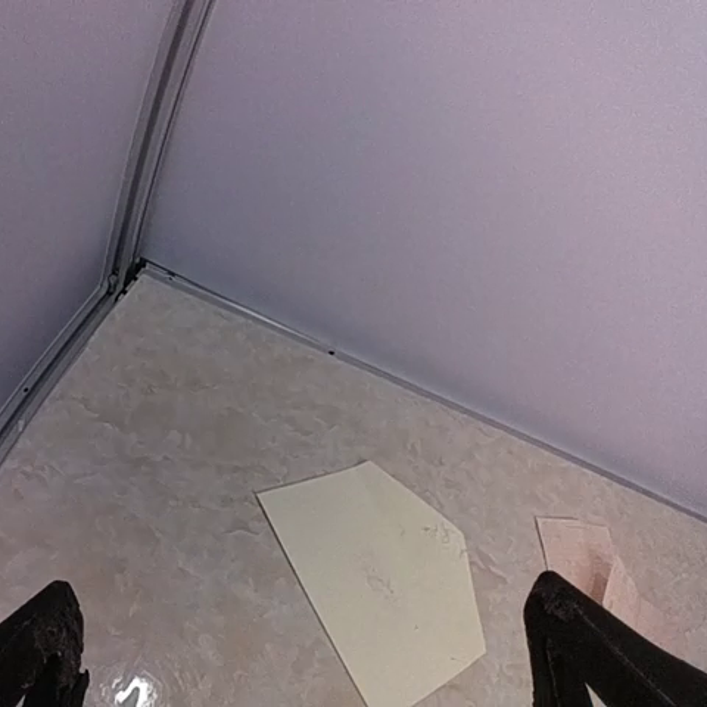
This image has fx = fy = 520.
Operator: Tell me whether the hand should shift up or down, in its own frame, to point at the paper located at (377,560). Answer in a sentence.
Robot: Go down.
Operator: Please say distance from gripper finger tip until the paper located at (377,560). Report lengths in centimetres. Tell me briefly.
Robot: roughly 36.7 cm
